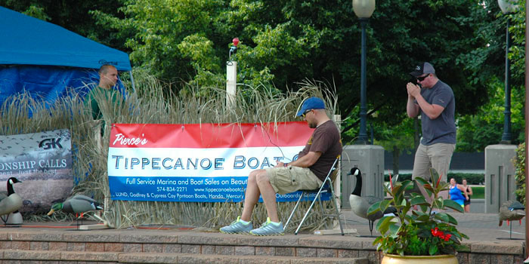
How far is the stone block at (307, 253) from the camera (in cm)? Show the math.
Opposite edges: (296, 252), (316, 252)
True span ≈ 19.4 cm
Span in the image = 316 - 296 = 20 px
Focal length ≈ 1410 px
Depth = focal length · true span / span in the image = 1410 · 19.4 / 20 = 1367.7 cm
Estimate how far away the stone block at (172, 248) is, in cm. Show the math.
Opposite edges: (163, 248), (180, 248)
True span ≈ 18.6 cm
Span in the image = 180 - 163 = 17 px
Depth = focal length · true span / span in the image = 1410 · 18.6 / 17 = 1542.7 cm
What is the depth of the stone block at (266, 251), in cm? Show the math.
Opposite edges: (255, 251), (275, 251)
True span ≈ 19.5 cm
Span in the image = 275 - 255 = 20 px
Depth = focal length · true span / span in the image = 1410 · 19.5 / 20 = 1374.8 cm
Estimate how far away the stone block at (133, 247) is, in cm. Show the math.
Opposite edges: (123, 247), (143, 247)
True span ≈ 20.3 cm
Span in the image = 143 - 123 = 20 px
Depth = focal length · true span / span in the image = 1410 · 20.3 / 20 = 1431.2 cm
